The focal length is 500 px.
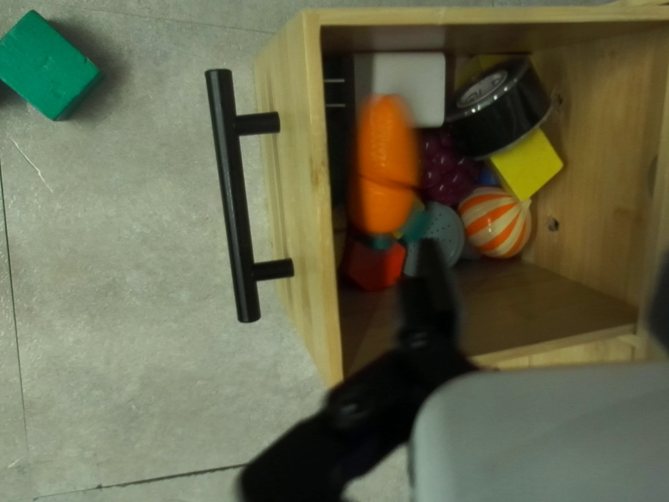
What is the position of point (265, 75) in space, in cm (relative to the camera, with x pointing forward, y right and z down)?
(27.1, -3.7, -9.5)

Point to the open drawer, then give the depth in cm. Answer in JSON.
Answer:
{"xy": [295, 140], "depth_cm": 21.4}

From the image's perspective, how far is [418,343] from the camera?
0.361 ft

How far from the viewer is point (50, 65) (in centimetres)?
25.7

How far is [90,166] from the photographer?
0.299 metres

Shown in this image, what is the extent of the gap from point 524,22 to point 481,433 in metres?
0.177

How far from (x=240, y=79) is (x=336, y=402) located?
0.848 ft

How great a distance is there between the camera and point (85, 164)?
0.298 meters

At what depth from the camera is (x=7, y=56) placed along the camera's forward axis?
251mm

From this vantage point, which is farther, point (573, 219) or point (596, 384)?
point (573, 219)

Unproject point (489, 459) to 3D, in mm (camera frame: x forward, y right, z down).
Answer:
(69, 22, 29)

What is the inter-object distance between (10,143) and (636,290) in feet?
1.177

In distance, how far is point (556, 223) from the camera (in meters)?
0.321

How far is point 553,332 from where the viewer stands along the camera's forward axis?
25.0 centimetres

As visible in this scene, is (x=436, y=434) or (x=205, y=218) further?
(x=205, y=218)

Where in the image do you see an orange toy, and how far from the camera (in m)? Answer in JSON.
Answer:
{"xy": [383, 167], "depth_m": 0.253}

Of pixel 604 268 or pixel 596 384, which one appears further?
pixel 604 268

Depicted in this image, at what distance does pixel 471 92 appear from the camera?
11.10 inches

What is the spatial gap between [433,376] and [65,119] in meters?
0.277
